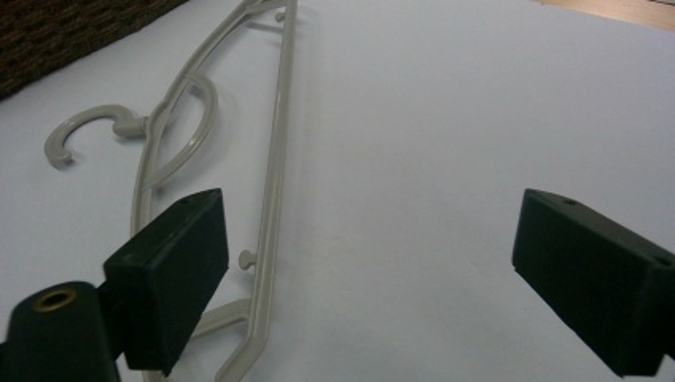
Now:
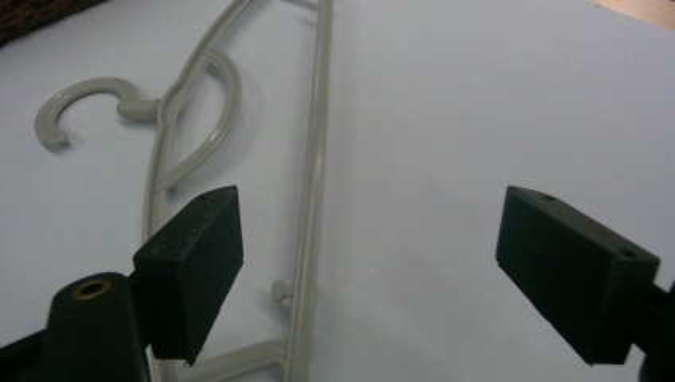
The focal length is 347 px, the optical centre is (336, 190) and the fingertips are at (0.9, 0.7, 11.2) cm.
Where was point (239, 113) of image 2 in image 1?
[215, 122]
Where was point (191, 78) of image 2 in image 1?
[176, 98]
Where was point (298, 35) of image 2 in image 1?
[271, 56]
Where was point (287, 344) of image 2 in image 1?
[251, 303]
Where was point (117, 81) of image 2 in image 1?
[114, 107]
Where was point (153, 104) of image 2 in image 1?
[143, 121]
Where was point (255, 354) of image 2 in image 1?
[223, 314]
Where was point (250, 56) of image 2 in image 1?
[228, 77]
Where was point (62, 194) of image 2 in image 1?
[66, 202]
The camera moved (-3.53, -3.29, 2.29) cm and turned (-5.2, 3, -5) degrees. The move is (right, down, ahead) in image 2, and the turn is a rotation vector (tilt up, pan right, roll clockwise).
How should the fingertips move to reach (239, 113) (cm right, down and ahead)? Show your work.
Match in image 1: (215, 122)
Lens distortion: small
Corrected for the turn = (215, 122) rotated by (5.2, -3, 5) degrees = (199, 75)
Shift in x = 199 - 239 = -40 px
Pixels from centre = 199 - 336 = -137 px
Depth = (focal length * move right - pixels from centre * move ahead) / shift = (347 * (-3.53) - (-137) * 2.29) / (-40) = (-1224.91 - (-313.73)) / (-40) = -911.18 / (-40) = 22.8 cm
Right of the camera = (x - centre x) * depth / focal length = (239 - 336) * 22.8 / 347 = -6.4 cm
Down from the camera = (y - centre y) * depth / focal length = (113 - 190) * 22.8 / 347 = -5.1 cm
Offset = (right, down, depth) - fingertips = (-6.4, -5.1, 22.8) - (0.9, 0.7, 11.2) = (-7.3, -5.8, 11.6) cm
Between the fingers? no
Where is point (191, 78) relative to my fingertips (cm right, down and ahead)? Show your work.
Match in image 1: (176, 98)
Lens distortion: small
Corrected for the turn = (176, 98) rotated by (5.2, -3, 5) degrees = (159, 45)
Shift in y = 45 - 78 = -33 px
Pixels from centre = 45 - 190 = -145 px
Depth = (focal length * move down - pixels from centre * move ahead) / shift = (347 * (-3.29) - (-145) * 2.29) / (-33) = (-1141.63 - (-332.05)) / (-33) = -809.58 / (-33) = 24.5 cm
Right of the camera = (x - centre x) * depth / focal length = (191 - 336) * 24.5 / 347 = -10.2 cm
Down from the camera = (y - centre y) * depth / focal length = (78 - 190) * 24.5 / 347 = -7.9 cm
Offset = (right, down, depth) - fingertips = (-10.2, -7.9, 24.5) - (0.9, 0.7, 11.2) = (-11.1, -8.6, 13.3) cm
Between the fingers? no
